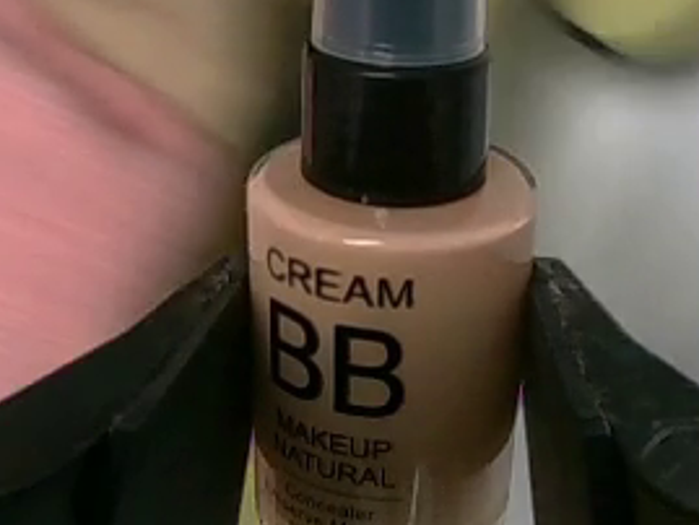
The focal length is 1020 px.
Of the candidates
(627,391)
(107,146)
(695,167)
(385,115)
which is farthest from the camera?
(695,167)

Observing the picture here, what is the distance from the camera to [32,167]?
0.195 metres

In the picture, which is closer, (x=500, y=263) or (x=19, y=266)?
(x=500, y=263)

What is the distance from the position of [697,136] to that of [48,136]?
0.179 m

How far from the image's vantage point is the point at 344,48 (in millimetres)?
112

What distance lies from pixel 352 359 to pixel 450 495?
0.078 feet

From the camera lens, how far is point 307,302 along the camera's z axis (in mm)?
118

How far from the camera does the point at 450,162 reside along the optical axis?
117mm

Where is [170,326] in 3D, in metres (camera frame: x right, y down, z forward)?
(-0.019, 0.007, 0.114)

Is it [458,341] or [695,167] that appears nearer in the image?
[458,341]

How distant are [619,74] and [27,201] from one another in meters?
0.171

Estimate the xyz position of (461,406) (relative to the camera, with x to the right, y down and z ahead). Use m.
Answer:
(0.014, 0.017, 0.124)

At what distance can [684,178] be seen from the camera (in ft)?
0.935

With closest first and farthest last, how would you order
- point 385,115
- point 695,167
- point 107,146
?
1. point 385,115
2. point 107,146
3. point 695,167

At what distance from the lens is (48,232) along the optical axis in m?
0.196

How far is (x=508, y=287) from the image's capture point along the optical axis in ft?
0.395

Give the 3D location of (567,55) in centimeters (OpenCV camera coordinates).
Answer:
(6.4, -6.0, 29.0)

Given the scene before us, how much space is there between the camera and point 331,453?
127 mm

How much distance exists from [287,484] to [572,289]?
1.72 inches

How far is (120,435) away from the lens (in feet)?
0.281

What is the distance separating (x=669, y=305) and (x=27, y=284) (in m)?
0.179

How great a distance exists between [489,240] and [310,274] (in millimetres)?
21

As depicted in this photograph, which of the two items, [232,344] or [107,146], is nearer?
[232,344]
